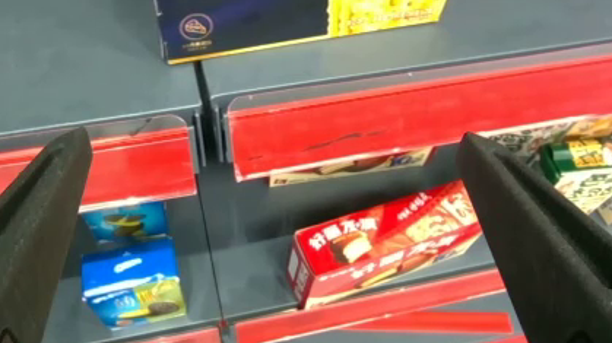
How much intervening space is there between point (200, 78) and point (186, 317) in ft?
1.293

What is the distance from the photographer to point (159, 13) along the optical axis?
0.221m

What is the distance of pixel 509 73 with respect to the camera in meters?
0.279

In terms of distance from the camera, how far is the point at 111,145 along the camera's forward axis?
23.0 centimetres

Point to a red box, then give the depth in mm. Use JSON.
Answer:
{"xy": [384, 241], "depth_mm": 542}

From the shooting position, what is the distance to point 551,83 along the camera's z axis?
0.958ft

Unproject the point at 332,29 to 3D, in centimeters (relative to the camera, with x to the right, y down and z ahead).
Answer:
(1.4, -7.9, 26.8)

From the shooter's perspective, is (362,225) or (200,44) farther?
(362,225)

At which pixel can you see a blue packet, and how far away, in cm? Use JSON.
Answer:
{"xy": [129, 285], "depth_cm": 46.6}

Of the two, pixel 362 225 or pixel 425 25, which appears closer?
pixel 425 25

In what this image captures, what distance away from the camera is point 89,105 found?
23.2 cm

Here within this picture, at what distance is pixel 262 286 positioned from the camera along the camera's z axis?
0.607 meters

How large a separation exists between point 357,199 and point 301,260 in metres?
0.181

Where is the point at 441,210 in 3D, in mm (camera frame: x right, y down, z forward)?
(152, 45, 567)

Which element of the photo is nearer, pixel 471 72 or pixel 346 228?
pixel 471 72

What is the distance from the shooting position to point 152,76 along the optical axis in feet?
0.808

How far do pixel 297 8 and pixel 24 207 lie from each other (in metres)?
0.192

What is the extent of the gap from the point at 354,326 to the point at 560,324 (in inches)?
23.04

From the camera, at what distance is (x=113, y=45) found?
25.5 cm
